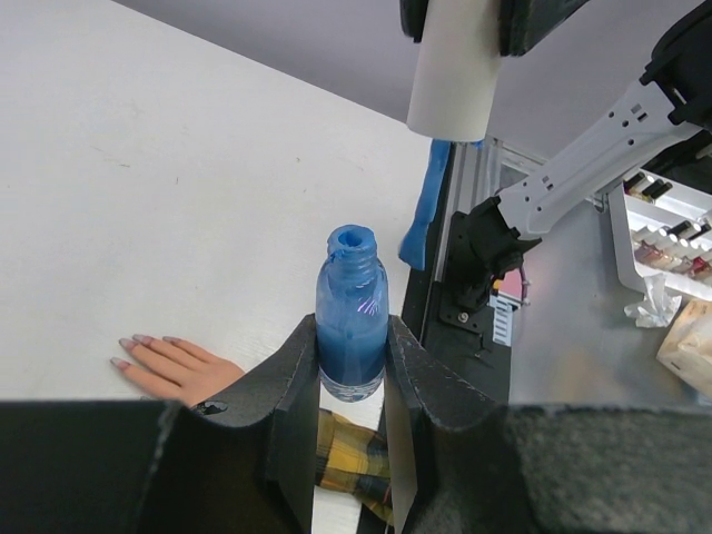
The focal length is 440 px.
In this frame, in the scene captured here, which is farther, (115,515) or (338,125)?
(338,125)

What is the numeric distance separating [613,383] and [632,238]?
26.7 cm

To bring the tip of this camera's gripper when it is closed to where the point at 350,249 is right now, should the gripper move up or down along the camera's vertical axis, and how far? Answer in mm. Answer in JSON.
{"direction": "up", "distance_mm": 23}

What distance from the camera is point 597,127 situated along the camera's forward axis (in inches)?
16.80

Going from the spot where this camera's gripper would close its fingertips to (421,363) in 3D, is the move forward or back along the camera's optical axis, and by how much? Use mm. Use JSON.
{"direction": "back", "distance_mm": 48}

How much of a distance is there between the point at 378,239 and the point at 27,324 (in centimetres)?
43.4

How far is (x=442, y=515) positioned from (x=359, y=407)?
1.565 feet

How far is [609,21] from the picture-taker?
0.619 meters

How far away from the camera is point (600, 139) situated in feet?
1.391

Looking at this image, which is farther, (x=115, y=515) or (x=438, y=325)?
(x=438, y=325)

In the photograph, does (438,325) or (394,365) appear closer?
(394,365)

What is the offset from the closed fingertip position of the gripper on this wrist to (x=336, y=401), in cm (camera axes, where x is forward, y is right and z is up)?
(36.7, -2.5, -13.3)

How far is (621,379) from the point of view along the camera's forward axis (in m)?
0.657

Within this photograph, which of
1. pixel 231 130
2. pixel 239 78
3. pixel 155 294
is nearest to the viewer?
pixel 155 294

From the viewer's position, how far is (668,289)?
720mm

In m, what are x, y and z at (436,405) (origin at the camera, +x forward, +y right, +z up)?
(0.077, 0.014, -0.023)

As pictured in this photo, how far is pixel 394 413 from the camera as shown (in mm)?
107

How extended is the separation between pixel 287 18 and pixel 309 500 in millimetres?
785

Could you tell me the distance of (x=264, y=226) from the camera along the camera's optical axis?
59.3 cm

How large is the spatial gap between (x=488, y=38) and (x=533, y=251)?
69.6 centimetres

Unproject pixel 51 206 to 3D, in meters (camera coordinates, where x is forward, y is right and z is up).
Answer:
(0.518, -0.369, 0.081)

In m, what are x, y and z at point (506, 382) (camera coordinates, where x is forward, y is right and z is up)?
(0.592, 0.201, -0.147)

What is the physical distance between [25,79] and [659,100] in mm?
754

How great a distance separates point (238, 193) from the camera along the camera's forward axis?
1.983 ft

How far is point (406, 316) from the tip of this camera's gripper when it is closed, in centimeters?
45.7

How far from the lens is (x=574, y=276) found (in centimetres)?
72.2

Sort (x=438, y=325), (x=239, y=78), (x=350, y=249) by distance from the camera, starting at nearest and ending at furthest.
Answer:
(x=350, y=249) → (x=438, y=325) → (x=239, y=78)
